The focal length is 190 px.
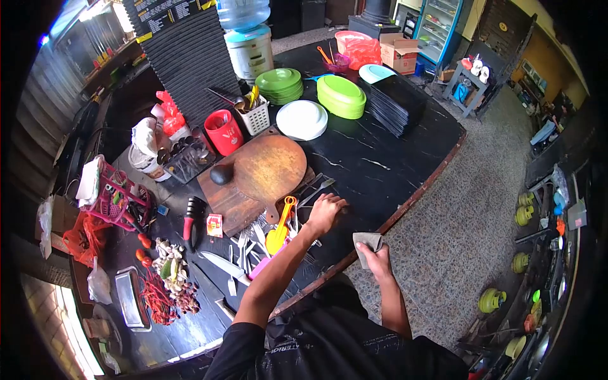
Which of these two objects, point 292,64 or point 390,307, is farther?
point 292,64

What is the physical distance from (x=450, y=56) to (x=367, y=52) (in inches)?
98.18

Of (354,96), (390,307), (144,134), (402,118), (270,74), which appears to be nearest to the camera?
(390,307)

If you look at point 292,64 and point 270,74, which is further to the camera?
point 292,64

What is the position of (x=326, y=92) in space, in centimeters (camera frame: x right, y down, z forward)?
(9.2, -42.6, 77.9)

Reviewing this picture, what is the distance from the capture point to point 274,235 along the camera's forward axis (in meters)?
0.599

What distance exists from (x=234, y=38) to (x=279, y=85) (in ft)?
1.195

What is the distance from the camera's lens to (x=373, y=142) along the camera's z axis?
75.7 cm

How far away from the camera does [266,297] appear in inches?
13.87

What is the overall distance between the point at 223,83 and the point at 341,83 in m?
0.485

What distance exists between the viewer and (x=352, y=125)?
0.797 meters

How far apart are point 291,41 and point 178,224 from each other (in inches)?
130.02

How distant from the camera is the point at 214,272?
0.559 m

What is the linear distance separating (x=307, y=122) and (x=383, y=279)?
2.033 ft

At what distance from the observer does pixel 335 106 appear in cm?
79.1

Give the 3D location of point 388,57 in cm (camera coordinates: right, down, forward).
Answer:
(109.2, -173.7, 195.4)

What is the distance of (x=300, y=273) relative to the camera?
0.571m

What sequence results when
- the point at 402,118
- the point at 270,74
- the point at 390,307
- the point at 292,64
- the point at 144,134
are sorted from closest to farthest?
the point at 390,307 < the point at 144,134 < the point at 402,118 < the point at 270,74 < the point at 292,64

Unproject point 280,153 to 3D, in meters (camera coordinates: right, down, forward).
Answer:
(-0.092, -0.128, 0.690)

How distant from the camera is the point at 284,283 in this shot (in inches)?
15.96

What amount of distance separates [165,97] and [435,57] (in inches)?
135.02

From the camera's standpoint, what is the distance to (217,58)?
1.670 ft
